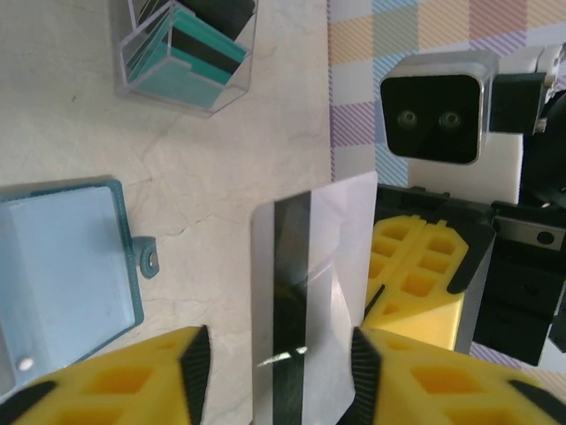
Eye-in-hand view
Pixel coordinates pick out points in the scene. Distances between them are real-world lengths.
The spot at 359,366 and the spot at 468,340 are 8cm apart.
Between the spot at 545,176 and the spot at 372,313, the lens is nearest to the spot at 372,313.
From where the picture was taken, the spot at 468,340 is about 14cm away.
From the lens, the spot at 359,366 is about 9cm away.
